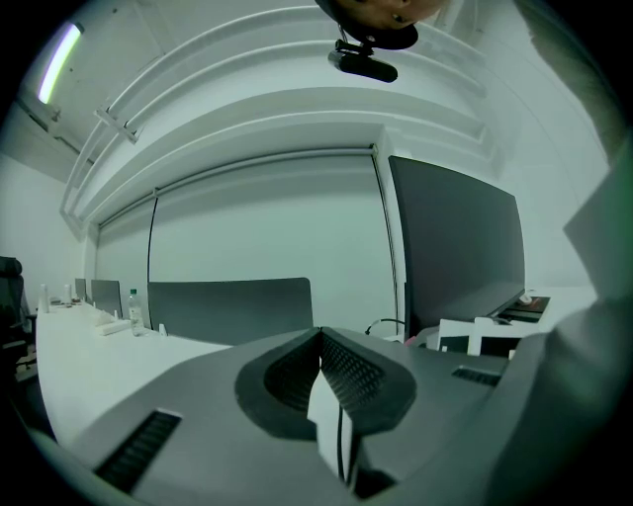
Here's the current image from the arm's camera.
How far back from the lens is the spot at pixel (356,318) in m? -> 0.736 m
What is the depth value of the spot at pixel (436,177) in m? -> 0.230 m
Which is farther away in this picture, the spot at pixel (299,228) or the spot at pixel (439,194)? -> the spot at pixel (299,228)
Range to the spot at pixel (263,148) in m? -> 0.786 m
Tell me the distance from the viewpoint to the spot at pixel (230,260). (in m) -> 0.796 m
